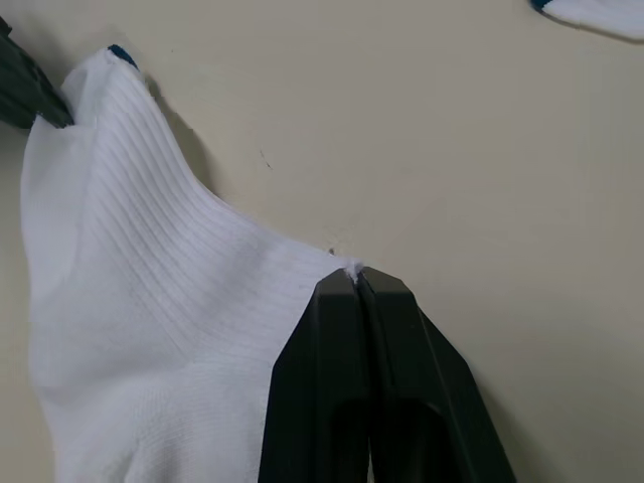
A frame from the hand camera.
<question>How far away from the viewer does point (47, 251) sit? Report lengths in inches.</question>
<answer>Approx. 5.1 in.</answer>
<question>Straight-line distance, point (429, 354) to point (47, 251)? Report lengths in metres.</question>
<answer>Approx. 0.127 m.</answer>
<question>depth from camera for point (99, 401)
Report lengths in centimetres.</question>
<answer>Approx. 10.2 cm.</answer>
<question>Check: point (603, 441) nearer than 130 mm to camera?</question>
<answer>Yes.</answer>
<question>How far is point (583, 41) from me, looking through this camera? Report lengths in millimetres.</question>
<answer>Approx. 138 mm.</answer>
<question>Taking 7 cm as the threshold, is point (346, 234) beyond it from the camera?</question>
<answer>Yes.</answer>
